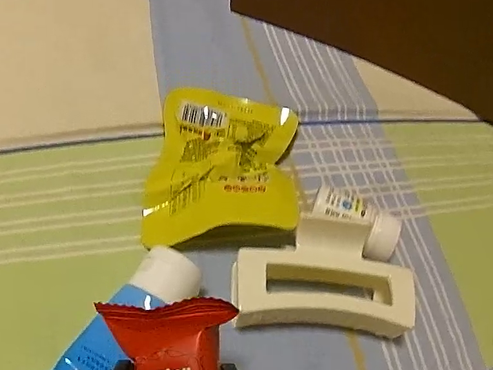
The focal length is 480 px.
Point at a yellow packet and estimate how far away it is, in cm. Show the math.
Location: (217, 174)
Opposite edges: (153, 167), (278, 168)
Size in the image = √((278 - 153)² + (168 - 167)²) = 125 px
Actual size ≈ 6.8 cm
Depth = focal length · actual size / size in the image = 480 · 6.8 / 125 = 26.1 cm
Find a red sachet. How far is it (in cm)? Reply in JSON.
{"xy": [170, 343], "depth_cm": 14.3}
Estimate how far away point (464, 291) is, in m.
0.238
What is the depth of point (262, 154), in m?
0.266
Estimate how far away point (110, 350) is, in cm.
19.5
